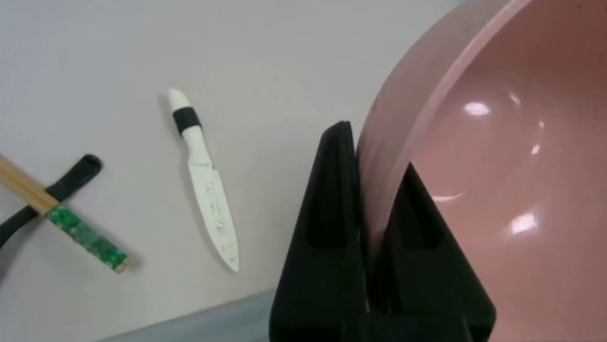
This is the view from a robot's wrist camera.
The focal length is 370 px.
Input: Tell me if the white knife would slide into a 6 centimetres opening without touching the sides.
Output: yes
Input: Between the white knife at x=202, y=171 and the pink bowl at x=536, y=107, what's the distance?
Output: roughly 30.0 centimetres
Input: Which sits in front relative to the camera, the white knife or the pink bowl?
Output: the pink bowl
